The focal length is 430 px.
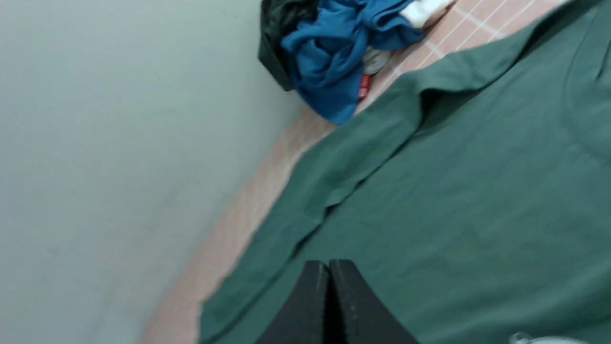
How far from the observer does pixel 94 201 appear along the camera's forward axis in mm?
860

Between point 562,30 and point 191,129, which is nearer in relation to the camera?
point 562,30

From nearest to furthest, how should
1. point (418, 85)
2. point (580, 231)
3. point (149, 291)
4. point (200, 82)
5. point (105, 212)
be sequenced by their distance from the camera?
point (580, 231), point (418, 85), point (200, 82), point (105, 212), point (149, 291)

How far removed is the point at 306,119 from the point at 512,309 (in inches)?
20.54

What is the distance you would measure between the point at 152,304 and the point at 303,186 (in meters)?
0.679

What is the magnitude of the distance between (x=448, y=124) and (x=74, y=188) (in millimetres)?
734

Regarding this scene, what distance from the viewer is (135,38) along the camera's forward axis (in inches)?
27.01

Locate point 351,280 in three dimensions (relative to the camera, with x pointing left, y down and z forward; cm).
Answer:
(-0.9, 2.3, 10.1)

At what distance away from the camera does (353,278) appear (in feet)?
0.335

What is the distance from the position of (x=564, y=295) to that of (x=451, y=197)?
0.415ft

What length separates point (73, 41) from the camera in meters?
0.680

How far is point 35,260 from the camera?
93.3 cm

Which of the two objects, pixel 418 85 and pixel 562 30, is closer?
pixel 562 30

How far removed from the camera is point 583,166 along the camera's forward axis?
0.265 m

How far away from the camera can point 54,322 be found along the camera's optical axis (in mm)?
1051

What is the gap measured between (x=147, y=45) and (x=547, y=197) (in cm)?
63.0

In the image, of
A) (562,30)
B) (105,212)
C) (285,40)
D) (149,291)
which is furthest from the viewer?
(149,291)

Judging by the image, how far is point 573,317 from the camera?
0.225m

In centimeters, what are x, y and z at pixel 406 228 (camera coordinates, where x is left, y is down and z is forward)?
(-8.0, 4.2, 37.4)

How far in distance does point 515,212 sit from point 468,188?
51mm

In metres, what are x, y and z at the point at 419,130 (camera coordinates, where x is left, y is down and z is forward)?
(-0.104, -0.049, 0.429)

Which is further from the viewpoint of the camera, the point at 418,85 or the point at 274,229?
the point at 274,229

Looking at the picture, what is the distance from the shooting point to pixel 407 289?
1.113 feet
